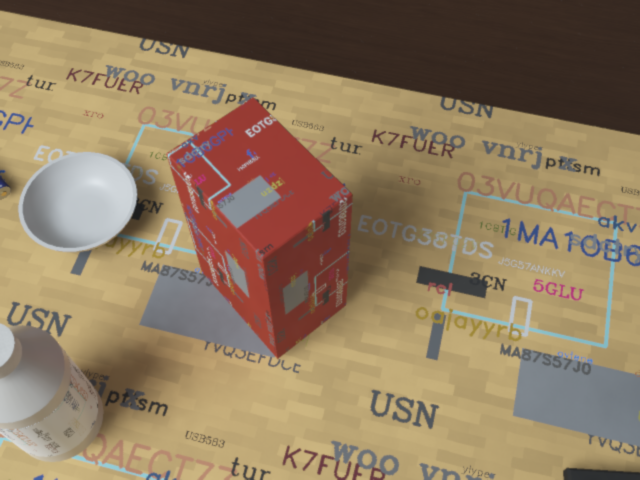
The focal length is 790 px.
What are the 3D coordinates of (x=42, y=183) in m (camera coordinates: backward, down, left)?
(-0.632, -0.045, 0.223)

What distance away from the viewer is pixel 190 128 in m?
0.680

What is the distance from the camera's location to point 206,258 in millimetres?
566

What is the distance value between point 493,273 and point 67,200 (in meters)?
0.347

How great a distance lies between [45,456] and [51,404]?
0.261 ft

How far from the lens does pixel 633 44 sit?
1.759 metres

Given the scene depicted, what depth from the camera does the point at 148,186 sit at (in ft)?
2.136

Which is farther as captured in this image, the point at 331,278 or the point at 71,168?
the point at 71,168

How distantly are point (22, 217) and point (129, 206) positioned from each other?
8.1 centimetres

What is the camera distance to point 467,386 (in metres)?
0.567

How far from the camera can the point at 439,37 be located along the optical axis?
177.1cm

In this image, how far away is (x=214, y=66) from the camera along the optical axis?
0.714 m

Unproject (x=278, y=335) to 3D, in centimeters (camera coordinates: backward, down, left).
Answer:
(-54.2, 6.6, 2.9)

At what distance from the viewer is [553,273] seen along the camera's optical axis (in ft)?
2.003

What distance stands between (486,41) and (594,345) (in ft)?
4.283

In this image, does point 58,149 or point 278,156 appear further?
point 58,149

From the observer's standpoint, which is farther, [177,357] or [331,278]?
[177,357]
